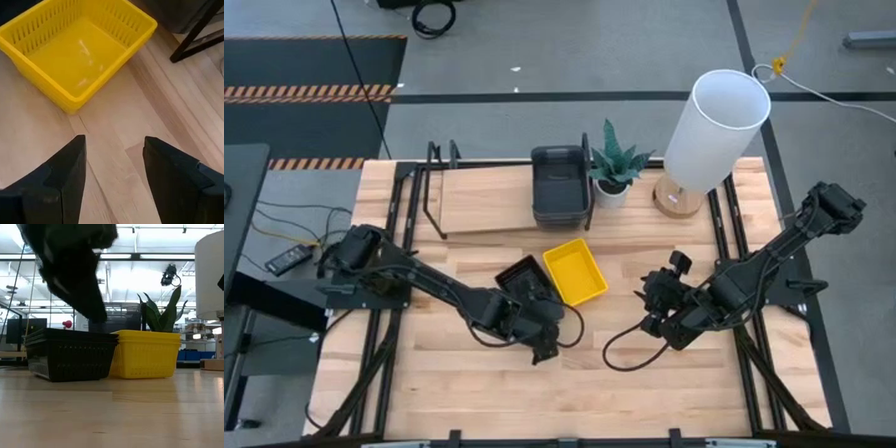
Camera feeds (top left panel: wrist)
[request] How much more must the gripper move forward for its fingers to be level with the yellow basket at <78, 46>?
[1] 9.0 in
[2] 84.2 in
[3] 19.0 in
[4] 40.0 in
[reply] 1
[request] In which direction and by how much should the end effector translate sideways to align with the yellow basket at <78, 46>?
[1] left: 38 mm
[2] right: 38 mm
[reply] 1
